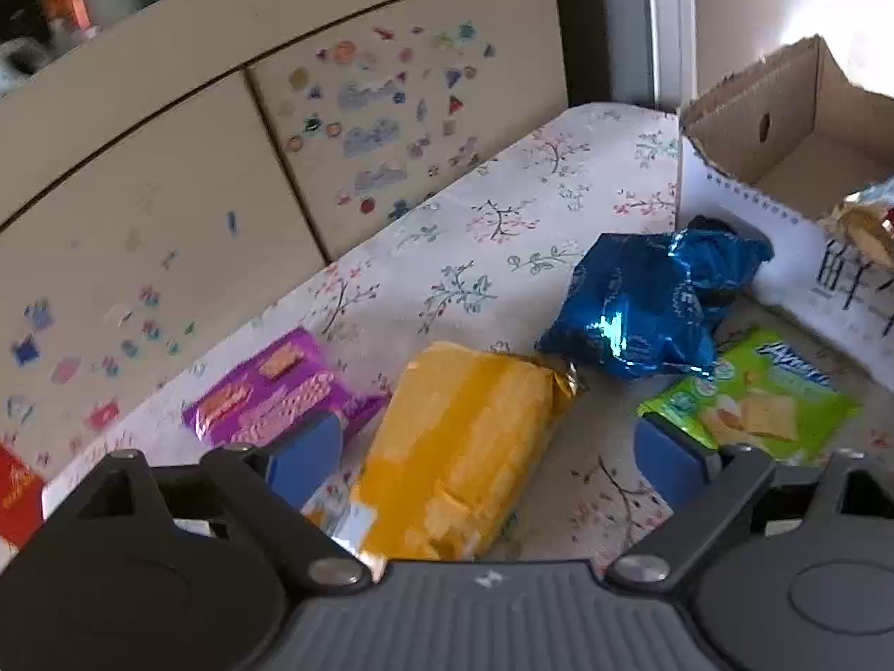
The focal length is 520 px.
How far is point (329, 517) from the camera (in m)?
0.203
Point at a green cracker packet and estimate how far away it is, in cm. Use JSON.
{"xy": [754, 406], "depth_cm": 18.8}
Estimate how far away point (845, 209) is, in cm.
21.3
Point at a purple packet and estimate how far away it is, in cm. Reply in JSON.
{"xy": [278, 392], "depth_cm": 22.8}
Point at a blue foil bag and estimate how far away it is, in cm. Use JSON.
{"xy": [642, 308], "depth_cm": 19.9}
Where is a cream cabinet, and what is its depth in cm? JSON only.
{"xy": [369, 133], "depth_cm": 32.2}
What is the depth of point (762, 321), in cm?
23.1
